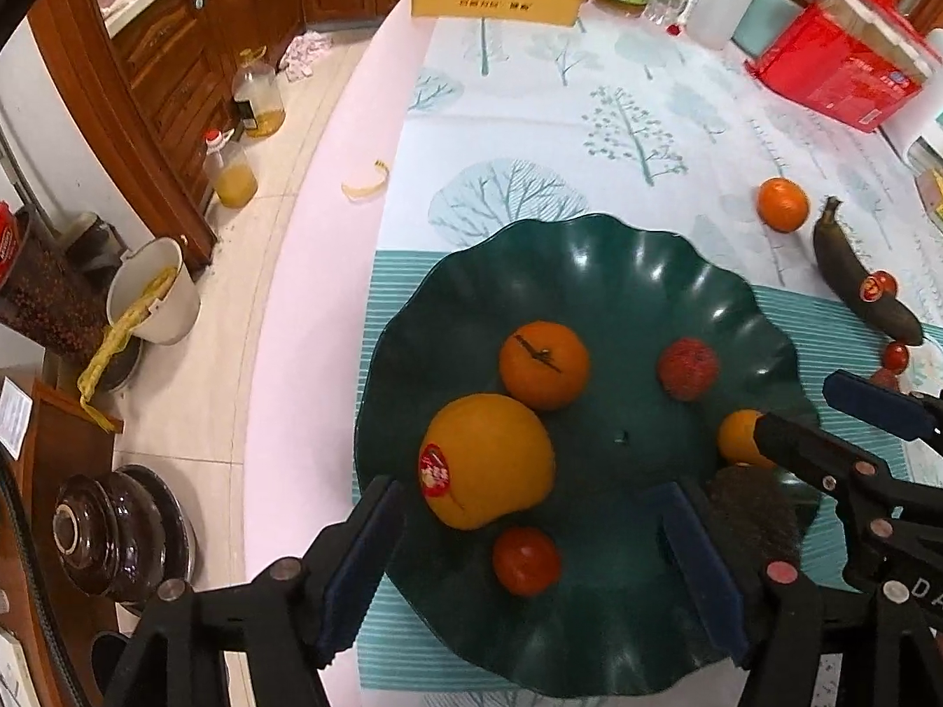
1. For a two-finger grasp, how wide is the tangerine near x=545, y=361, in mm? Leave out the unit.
39
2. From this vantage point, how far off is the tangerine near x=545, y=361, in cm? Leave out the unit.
17.8
